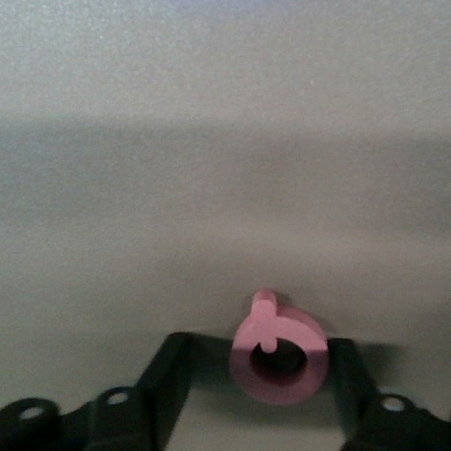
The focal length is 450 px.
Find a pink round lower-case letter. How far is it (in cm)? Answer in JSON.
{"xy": [298, 379], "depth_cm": 14.4}
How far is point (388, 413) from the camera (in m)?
0.111
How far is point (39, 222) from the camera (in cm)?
14.2
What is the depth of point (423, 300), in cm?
14.3
